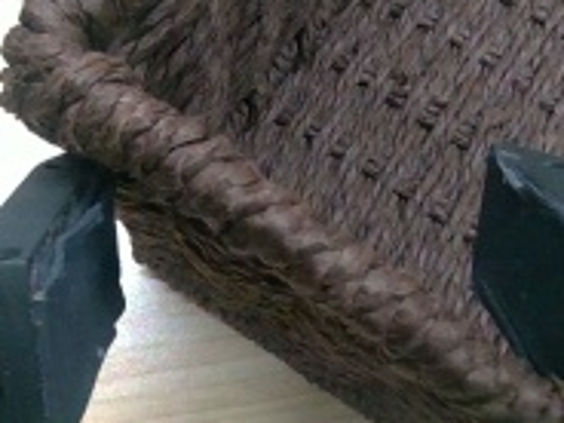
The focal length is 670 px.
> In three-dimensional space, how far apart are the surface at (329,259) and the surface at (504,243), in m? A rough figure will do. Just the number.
0.04
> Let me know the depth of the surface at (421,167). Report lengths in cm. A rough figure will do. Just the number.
19
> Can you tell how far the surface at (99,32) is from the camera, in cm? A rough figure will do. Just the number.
10
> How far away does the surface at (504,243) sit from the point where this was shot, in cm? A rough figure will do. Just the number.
10
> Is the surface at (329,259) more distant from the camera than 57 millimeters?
yep
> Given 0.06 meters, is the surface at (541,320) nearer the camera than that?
nope
